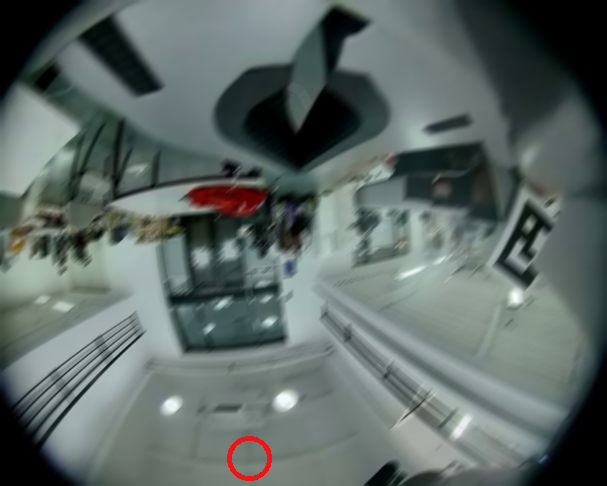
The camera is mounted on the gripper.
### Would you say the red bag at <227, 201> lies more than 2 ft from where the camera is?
yep

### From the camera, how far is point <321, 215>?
12.0 ft

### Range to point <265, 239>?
8.7 ft

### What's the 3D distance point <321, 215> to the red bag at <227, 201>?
10.0 ft

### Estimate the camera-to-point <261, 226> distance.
8.6 ft

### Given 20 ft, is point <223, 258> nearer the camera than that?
yep

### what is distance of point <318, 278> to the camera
13.6 ft

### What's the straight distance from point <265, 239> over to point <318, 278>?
7.3 ft

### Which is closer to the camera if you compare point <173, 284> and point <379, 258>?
point <173, 284>

